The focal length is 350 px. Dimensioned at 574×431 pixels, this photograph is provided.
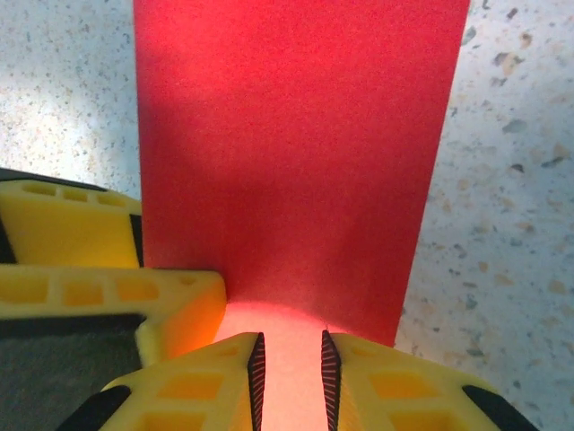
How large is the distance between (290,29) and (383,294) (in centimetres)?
7.1

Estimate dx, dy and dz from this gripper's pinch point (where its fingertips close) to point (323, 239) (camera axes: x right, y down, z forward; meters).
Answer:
(0.008, -0.029, 0.001)

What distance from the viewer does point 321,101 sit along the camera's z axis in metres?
0.087

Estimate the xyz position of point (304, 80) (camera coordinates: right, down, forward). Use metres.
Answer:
(0.004, -0.035, 0.087)

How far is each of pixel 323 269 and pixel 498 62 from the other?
0.202ft

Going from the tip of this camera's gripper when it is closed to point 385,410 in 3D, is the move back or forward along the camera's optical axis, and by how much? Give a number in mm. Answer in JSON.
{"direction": "back", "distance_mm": 37}

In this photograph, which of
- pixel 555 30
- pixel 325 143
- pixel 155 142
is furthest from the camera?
pixel 155 142

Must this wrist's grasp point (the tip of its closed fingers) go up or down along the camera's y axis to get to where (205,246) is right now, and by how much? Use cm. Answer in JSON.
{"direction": "up", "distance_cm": 2.6}

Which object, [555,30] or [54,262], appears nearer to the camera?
[555,30]

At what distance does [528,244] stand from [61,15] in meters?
0.219

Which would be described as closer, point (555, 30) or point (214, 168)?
point (555, 30)

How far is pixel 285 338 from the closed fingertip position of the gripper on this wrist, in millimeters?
15

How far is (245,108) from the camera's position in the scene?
96mm

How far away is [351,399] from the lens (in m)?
0.060

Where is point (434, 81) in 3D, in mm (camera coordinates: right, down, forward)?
(31, -30, 75)

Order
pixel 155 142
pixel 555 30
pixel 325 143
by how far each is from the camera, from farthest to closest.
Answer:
pixel 155 142 > pixel 325 143 > pixel 555 30

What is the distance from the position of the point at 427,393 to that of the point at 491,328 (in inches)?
1.04

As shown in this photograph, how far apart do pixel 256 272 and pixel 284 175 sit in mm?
31

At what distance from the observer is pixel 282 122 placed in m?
0.092

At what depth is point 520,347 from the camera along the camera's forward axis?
0.075 m

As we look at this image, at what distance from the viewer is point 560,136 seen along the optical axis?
65mm

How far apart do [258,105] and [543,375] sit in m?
0.091

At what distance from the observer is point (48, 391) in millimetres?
66

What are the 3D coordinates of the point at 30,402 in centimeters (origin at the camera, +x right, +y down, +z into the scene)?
(-4.8, 3.4, 6.5)

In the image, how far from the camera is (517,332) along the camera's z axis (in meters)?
0.075

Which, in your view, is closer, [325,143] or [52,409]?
[52,409]

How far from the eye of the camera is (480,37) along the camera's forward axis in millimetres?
70
